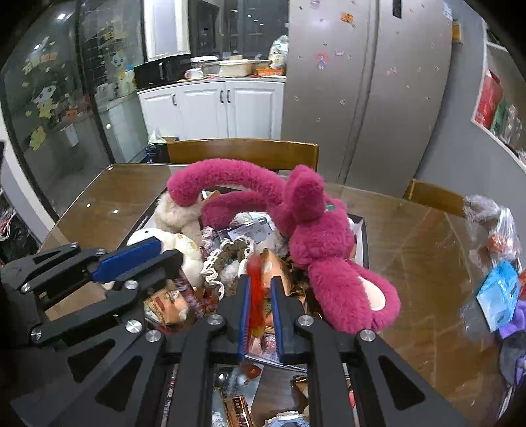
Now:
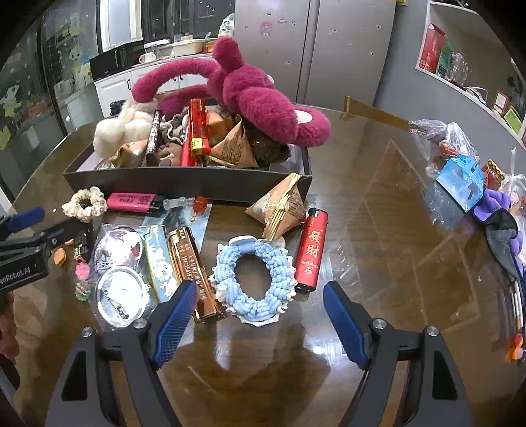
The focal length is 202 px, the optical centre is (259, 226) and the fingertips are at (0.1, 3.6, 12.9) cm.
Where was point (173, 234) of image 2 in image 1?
[229, 401]
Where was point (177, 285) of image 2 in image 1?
out of view
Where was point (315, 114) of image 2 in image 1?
[387, 293]
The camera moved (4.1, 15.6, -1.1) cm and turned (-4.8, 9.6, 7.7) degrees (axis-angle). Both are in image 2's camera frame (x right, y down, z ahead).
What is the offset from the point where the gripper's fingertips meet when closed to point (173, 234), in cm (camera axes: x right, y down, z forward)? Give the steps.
In image 1: (229, 401)
Lens distortion: too large to triangulate
Depth by eye ~ 16.0 cm
Right of the camera ~ -7.2 cm
Down from the camera ~ 0.7 cm
Offset = (right, down, depth) - fingertips = (-7.2, 0.7, 16.0) - (0.1, 3.6, 12.9) = (-7.3, -2.9, 3.1) cm
Between the fingers? no
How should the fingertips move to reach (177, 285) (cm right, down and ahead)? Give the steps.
In image 1: out of view, so can't triangulate
Depth by eye ~ 13.6 cm
Right of the camera ~ -6.0 cm
Down from the camera ~ 4.4 cm
Offset = (right, down, depth) - fingertips = (-6.0, 4.4, 13.6) - (0.1, 3.6, 12.9) = (-6.1, 0.8, 0.7) cm
Between the fingers? no
